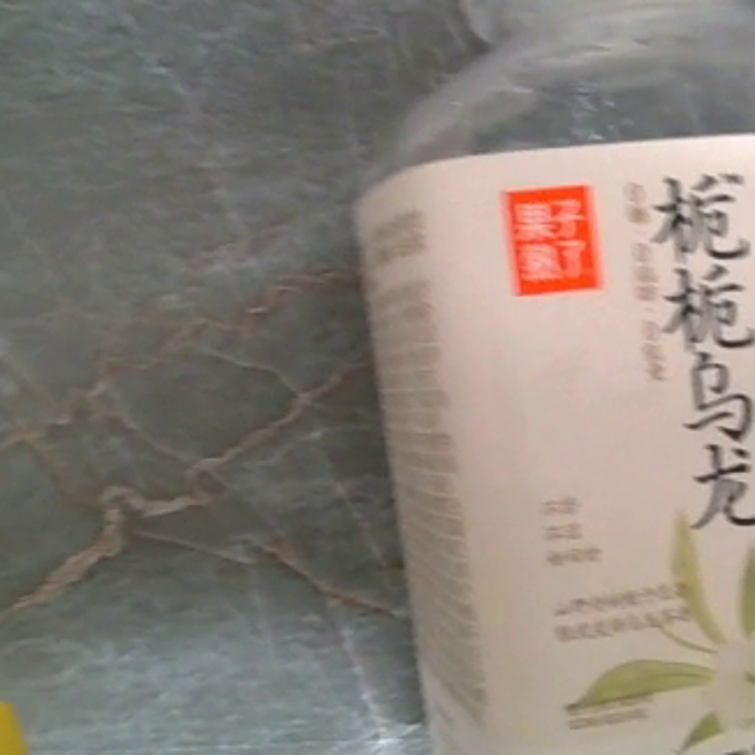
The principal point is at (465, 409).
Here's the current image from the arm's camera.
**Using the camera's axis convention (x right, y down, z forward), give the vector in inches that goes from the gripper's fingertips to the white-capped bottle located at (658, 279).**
(0.8, -1.9, 0.1)

